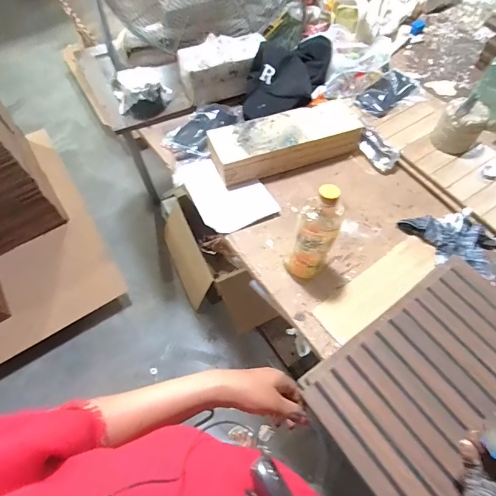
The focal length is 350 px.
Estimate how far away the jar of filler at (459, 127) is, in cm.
75.9
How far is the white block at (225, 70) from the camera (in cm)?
87.0
